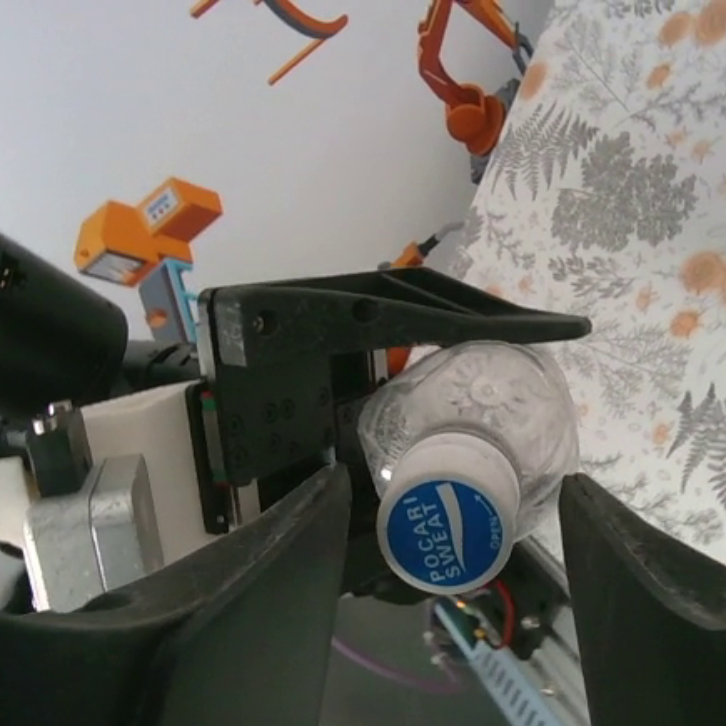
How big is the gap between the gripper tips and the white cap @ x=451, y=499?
Approx. 15 mm
